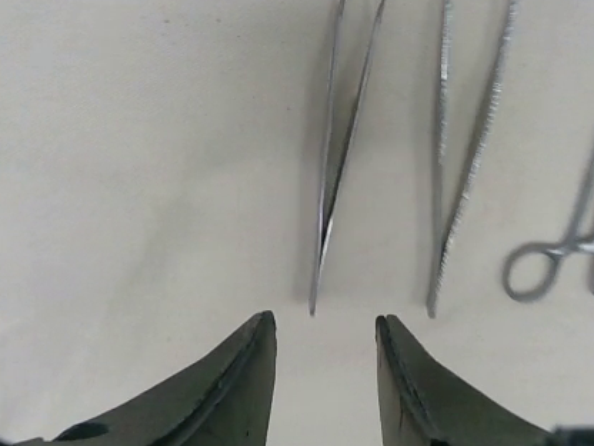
In this picture, how far from the camera is the surface at (232, 3)?
17 cm
Which is closest to the camera between the surface at (543, 443) and the surface at (183, 296)?
The surface at (543, 443)
Please tell me the depth of the surface at (364, 376) as seen from the camera.
24 cm
